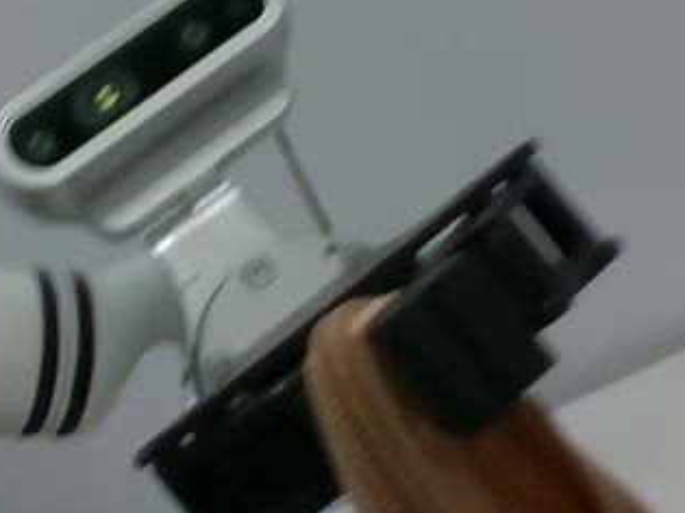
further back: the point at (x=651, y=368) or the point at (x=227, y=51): The point at (x=651, y=368).
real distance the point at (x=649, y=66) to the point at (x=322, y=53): 194mm.
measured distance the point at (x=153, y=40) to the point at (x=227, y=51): 18mm.
